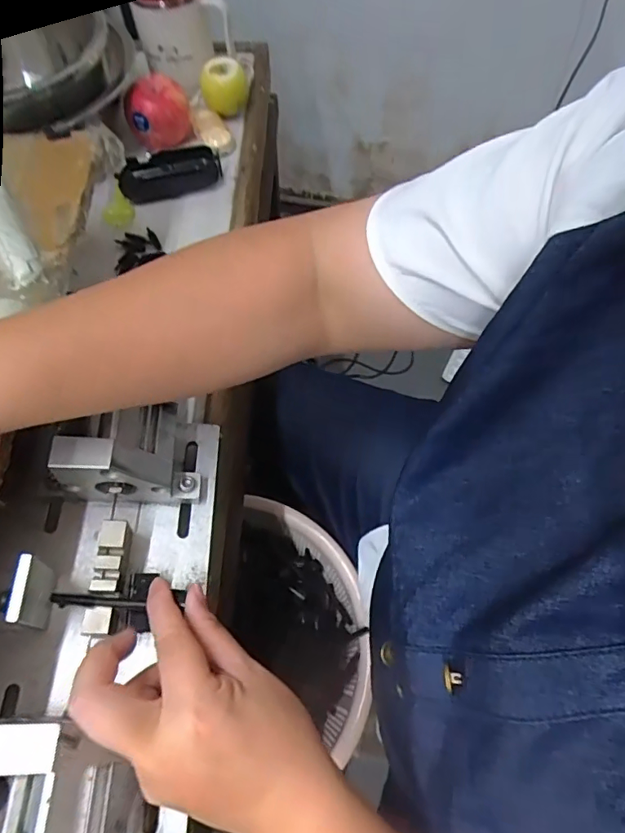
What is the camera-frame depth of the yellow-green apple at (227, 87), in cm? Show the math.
Edge pixels: (224, 55), (224, 118)
Actual size parallel to the image plane: about 7.6 cm
Size in the image = 118 - 55 = 63 px
Focal length: about 500 px
Distance from the camera = focal length * actual size / size in the image = 500 * 7.6 / 63 = 60.3 cm
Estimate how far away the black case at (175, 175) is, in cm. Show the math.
Edge pixels: (118, 186), (221, 164)
Actual size parallel to the image plane: about 12.0 cm
Size in the image = sqrt((221 - 118)^2 + (186 - 164)^2) = 105 px
Distance from the camera = focal length * actual size / size in the image = 500 * 12.0 / 105 = 57.1 cm
